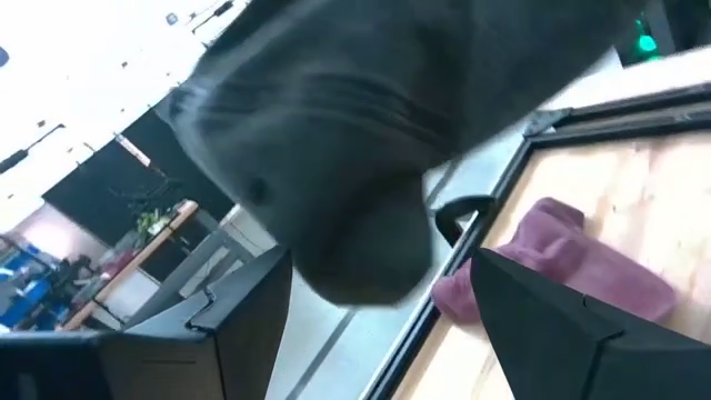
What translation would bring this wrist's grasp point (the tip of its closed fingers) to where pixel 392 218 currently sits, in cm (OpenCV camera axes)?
(0.2, -1.4, 1.5)

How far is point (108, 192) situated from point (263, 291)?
10.256ft

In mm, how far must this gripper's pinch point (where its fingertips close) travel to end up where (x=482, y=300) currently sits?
28

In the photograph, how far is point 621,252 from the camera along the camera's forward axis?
395 millimetres

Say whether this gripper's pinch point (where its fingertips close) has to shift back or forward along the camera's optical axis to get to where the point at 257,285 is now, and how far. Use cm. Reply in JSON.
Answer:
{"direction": "back", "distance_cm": 3.1}

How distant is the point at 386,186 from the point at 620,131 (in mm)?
562

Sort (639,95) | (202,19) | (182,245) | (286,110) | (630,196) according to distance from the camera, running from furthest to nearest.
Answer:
1. (202,19)
2. (182,245)
3. (639,95)
4. (630,196)
5. (286,110)

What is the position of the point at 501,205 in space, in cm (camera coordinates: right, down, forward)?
(23.4, 0.3, 58.6)

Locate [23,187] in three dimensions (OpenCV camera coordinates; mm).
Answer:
(-2518, -118, 2681)

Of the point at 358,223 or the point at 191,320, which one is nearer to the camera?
the point at 191,320

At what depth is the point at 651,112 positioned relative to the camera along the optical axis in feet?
1.74

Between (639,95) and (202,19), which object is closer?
(639,95)

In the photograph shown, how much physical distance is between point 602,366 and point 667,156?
21.18 inches

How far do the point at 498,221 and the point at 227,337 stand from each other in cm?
56.1

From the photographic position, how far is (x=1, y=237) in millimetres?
2547

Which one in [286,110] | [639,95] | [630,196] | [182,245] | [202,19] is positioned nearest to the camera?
[286,110]

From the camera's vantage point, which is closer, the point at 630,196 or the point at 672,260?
the point at 672,260

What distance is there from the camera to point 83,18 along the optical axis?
8.958 ft

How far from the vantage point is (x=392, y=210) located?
0.12 m

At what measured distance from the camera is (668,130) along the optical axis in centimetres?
48.1

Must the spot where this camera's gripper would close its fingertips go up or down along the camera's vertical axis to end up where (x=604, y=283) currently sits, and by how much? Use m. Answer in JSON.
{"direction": "down", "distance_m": 0.060}

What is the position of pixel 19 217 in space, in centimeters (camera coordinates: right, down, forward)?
(-255.1, 10.8, 268.1)

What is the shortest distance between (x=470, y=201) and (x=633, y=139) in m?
0.24

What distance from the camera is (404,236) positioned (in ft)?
0.41

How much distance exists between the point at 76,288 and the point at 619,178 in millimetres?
3196

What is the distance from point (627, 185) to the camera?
18.13 inches

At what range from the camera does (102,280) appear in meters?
2.39
